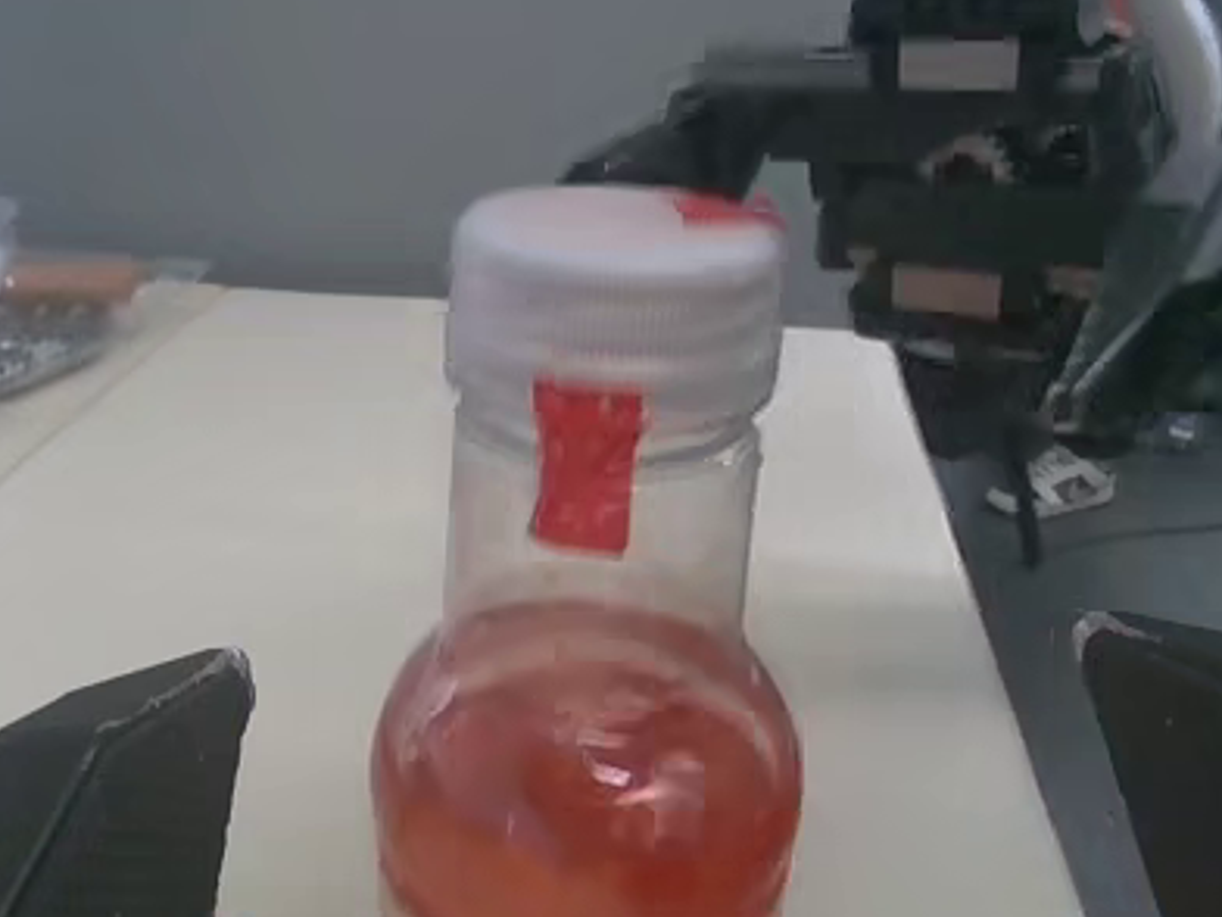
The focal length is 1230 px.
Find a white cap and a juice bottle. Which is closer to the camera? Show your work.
White cap: pixel (621, 288), depth ≈ 12.8 cm
Juice bottle: pixel (587, 747), depth ≈ 15.2 cm
Comparison: 12.8 < 15.2
Closer: white cap
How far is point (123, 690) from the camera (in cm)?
8.6
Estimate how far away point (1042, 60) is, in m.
0.19
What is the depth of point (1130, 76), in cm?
18.9
